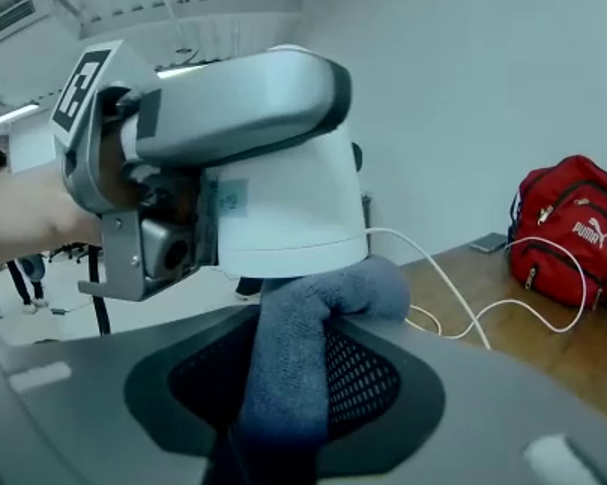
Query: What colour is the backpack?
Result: Red
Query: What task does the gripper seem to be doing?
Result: It seems to be picking up or moving a bluish-grey cloth.
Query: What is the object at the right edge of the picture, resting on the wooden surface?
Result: It is a Puma backpack.
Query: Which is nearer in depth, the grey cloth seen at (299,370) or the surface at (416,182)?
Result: The grey cloth seen at (299,370)
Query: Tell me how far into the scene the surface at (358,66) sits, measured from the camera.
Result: 1.255 m
